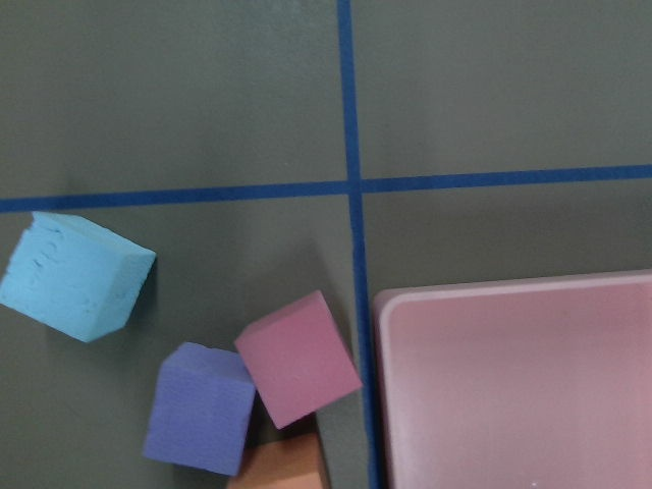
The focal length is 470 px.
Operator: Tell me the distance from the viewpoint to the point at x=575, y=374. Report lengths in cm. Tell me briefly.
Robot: The distance between the lens and the point at x=575, y=374 is 35.4 centimeters.
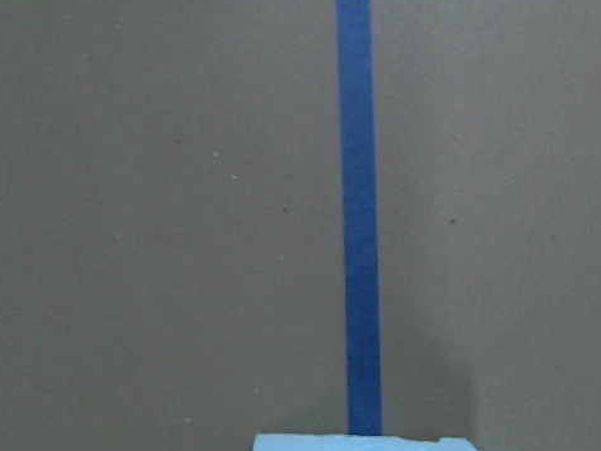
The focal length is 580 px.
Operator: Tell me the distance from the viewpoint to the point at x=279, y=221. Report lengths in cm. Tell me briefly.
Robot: The distance between the lens and the point at x=279, y=221 is 18.3 centimeters.
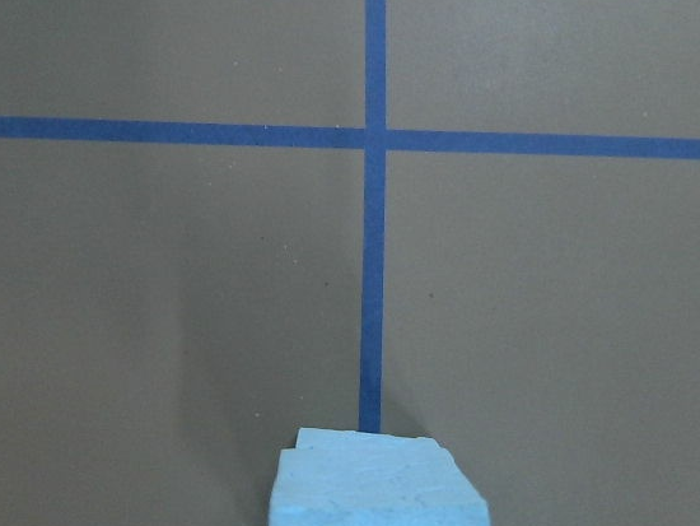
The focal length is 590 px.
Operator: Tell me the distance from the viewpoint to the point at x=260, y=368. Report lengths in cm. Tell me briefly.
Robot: The distance between the lens and the point at x=260, y=368 is 26.8 centimeters.
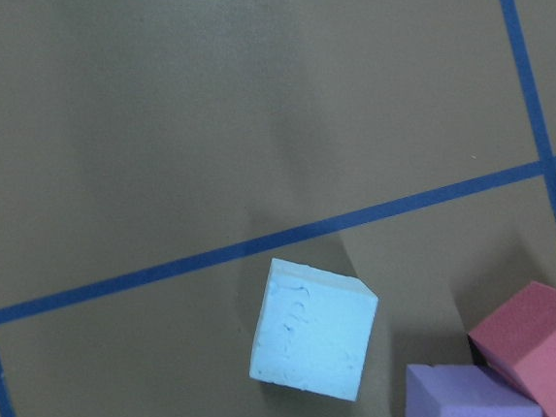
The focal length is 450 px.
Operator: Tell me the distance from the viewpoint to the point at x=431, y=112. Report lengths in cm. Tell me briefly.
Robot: The distance between the lens and the point at x=431, y=112 is 28.1 centimeters.
